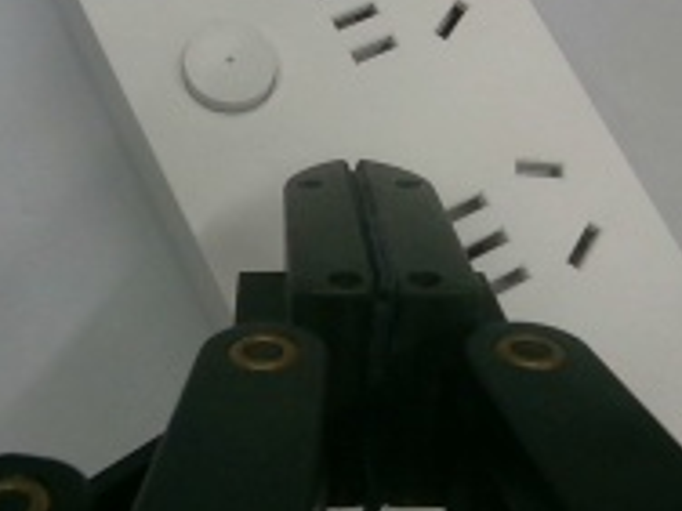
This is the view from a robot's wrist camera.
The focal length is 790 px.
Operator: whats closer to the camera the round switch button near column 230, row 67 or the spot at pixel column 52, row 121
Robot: the round switch button near column 230, row 67
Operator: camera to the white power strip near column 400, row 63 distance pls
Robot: 12.7 centimeters
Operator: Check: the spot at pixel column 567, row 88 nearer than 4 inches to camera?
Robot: no
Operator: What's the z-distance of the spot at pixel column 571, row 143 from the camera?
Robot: 12.8 centimeters
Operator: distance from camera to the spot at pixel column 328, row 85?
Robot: 12.4 centimeters
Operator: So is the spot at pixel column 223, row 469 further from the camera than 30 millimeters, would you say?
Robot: yes
